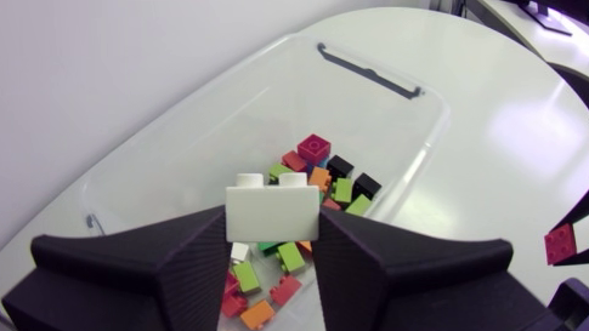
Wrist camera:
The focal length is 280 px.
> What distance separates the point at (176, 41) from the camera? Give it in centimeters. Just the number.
41.5
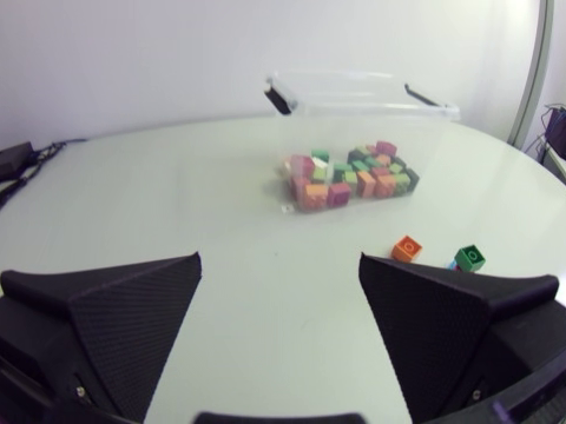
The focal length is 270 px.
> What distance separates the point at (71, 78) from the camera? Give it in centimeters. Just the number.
46.4
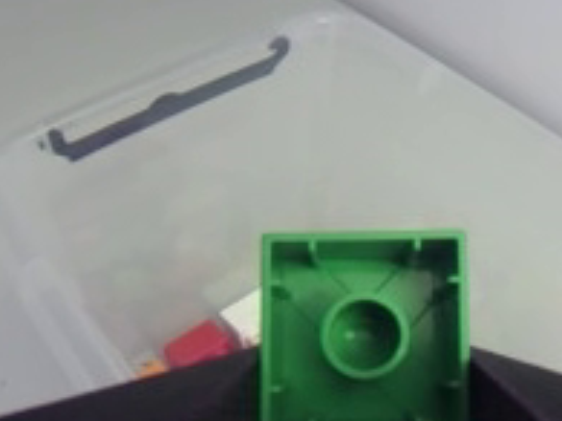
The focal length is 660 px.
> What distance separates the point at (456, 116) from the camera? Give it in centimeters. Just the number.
26.7
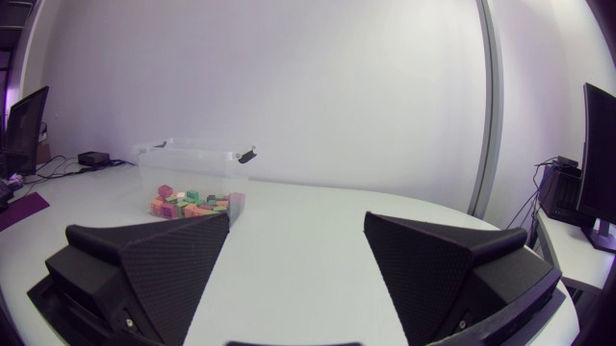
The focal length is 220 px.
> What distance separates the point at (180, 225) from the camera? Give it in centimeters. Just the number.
6.2
